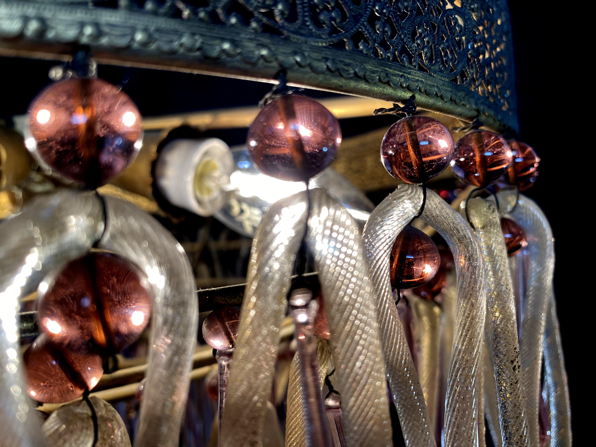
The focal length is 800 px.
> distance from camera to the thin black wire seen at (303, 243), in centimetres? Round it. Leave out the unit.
17
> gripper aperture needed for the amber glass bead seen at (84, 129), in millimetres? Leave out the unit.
22
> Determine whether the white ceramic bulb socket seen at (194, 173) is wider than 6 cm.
no
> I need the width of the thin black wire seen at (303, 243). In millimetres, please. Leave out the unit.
1
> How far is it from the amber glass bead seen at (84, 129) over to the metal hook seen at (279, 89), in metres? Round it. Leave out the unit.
0.04
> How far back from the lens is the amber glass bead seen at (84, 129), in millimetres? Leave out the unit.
148
